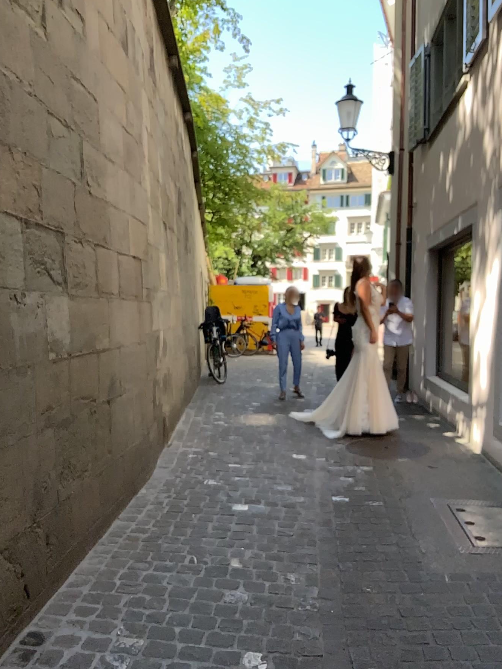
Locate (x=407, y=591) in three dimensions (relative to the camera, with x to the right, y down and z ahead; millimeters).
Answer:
(707, 1157, 2741)

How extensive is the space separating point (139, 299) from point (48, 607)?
7.48 feet

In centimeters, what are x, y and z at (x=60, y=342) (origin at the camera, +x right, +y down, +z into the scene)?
(-89, 4, 285)

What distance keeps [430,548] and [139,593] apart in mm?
1521

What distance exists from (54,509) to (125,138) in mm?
2590

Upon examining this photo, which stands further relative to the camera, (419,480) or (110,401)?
(419,480)

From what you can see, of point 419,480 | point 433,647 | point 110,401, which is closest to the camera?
point 433,647

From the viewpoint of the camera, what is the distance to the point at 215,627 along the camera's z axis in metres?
2.42

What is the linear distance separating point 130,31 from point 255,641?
4.20m

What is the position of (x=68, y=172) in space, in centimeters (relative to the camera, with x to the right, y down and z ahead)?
(-91, -81, 304)

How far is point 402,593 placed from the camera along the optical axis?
272 centimetres

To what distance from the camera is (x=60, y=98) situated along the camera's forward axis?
298cm

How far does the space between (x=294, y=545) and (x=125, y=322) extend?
1.75 metres

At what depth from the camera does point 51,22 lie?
115 inches

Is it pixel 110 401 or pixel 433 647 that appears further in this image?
pixel 110 401

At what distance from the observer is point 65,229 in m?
2.98

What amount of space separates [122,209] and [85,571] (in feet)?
7.36

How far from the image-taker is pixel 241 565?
298 centimetres

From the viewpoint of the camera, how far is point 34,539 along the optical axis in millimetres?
2500

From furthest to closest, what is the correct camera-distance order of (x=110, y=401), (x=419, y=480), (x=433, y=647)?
(x=419, y=480), (x=110, y=401), (x=433, y=647)

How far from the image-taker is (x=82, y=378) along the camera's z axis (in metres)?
3.13

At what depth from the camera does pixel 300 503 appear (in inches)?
155
